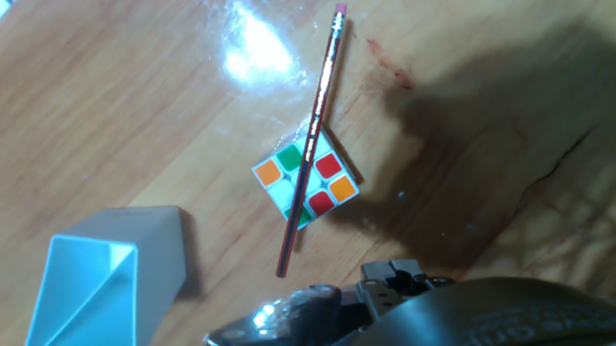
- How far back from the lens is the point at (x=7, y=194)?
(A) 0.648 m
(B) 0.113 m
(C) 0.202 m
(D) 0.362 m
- D
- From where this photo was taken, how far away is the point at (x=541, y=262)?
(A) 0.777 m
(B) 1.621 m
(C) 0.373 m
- C
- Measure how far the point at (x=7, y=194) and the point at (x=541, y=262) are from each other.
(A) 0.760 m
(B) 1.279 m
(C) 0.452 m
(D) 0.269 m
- C
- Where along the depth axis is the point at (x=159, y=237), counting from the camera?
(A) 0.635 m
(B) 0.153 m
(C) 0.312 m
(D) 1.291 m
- C
